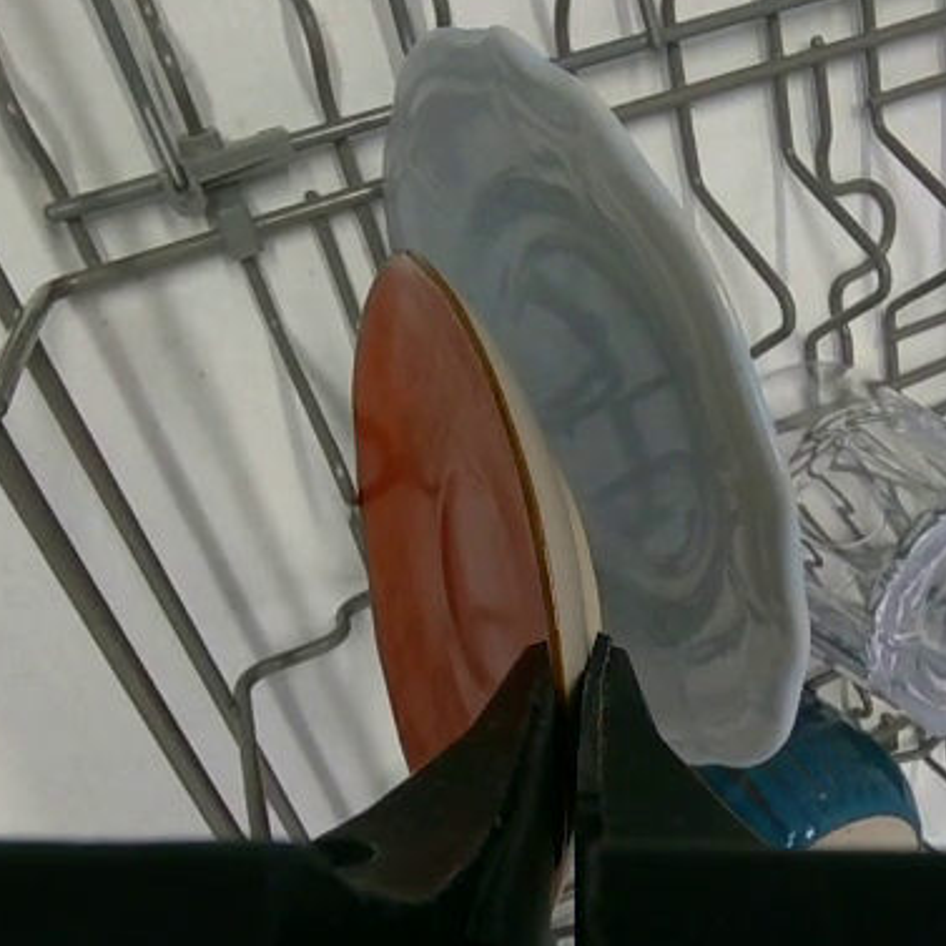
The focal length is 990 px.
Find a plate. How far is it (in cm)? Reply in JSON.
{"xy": [520, 186], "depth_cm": 16.4}
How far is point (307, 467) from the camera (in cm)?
25.5
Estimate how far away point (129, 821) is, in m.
0.276
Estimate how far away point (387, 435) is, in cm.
19.6
